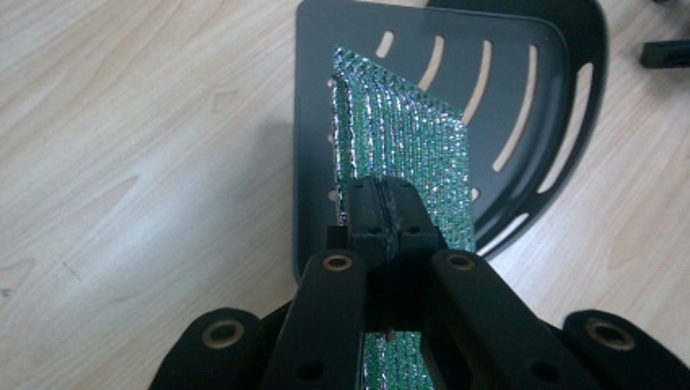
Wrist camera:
The distance from the surface at (x=314, y=208) to the surface at (x=407, y=366) is 13.5 cm.
The range from the camera to the surface at (x=402, y=270) is 8.4 cm.
The depth of the surface at (x=314, y=208) is 23.3 cm.
A string stretched from the surface at (x=163, y=21) to the surface at (x=402, y=270) would measure 25.0 cm.
From the lens, the surface at (x=344, y=268) is about 7.3 cm away.
The distance of the surface at (x=539, y=67) from the surface at (x=672, y=95) is about 12.6 cm.
